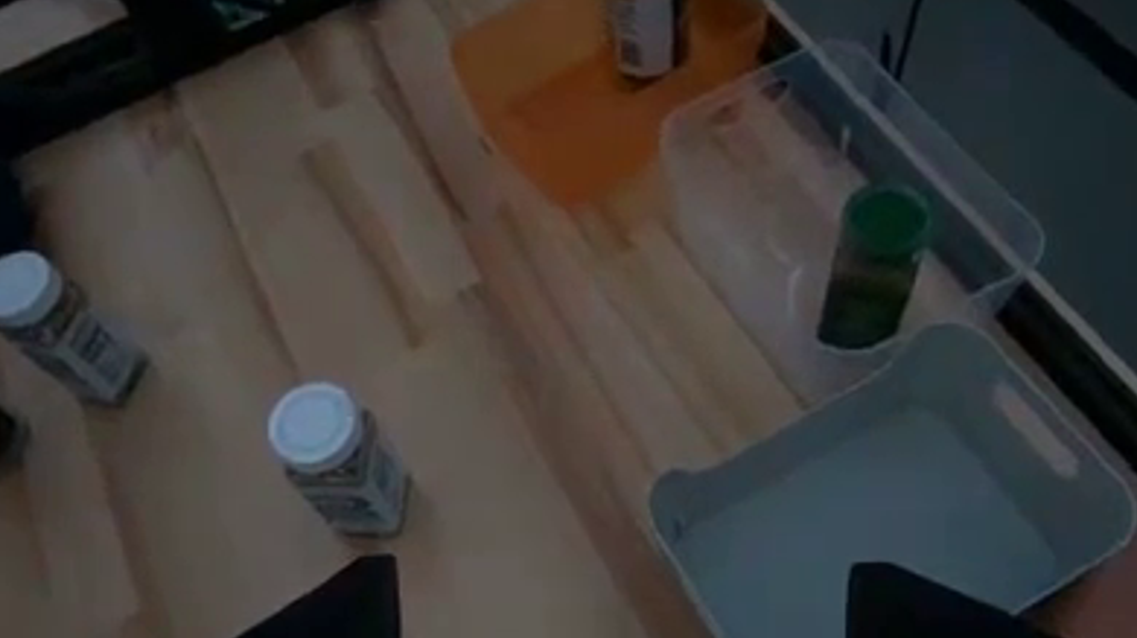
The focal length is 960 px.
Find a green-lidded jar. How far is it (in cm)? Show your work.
Position in the image: (881, 243)
Edges: (834, 260), (914, 277)
Size in the image = sqrt((914 - 834)^2 + (277 - 260)^2) = 82 px
Real size: about 4.1 cm
Distance = focal length * real size / size in the image = 960 * 4.1 / 82 = 48.0 cm
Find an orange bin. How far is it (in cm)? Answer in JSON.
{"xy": [564, 117], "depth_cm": 67.7}
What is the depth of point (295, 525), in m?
0.564
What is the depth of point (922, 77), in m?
1.719
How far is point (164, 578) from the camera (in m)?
0.558
